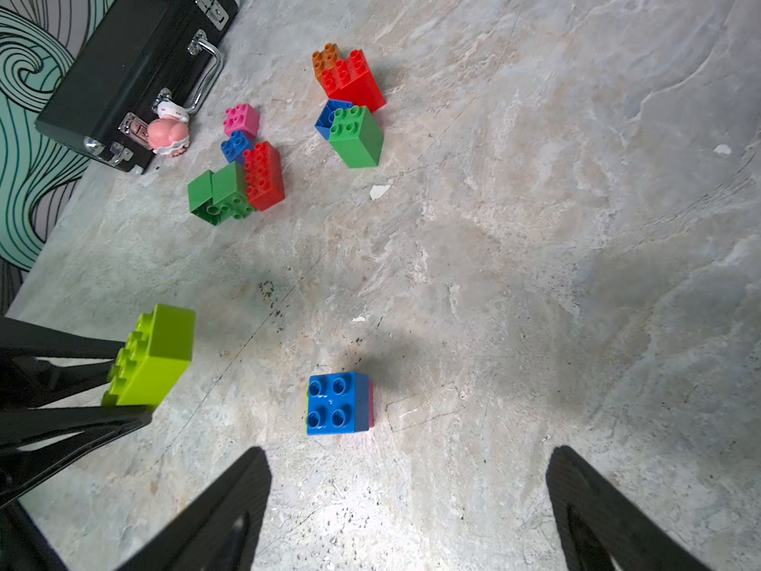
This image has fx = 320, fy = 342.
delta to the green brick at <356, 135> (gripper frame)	4.1 centimetres to the left, 7.0 centimetres up and 23.8 centimetres forward
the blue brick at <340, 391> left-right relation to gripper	Left
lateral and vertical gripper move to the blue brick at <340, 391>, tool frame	3.9 centimetres to the left and 5.8 centimetres down
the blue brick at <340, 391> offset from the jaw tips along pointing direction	8.8 centimetres
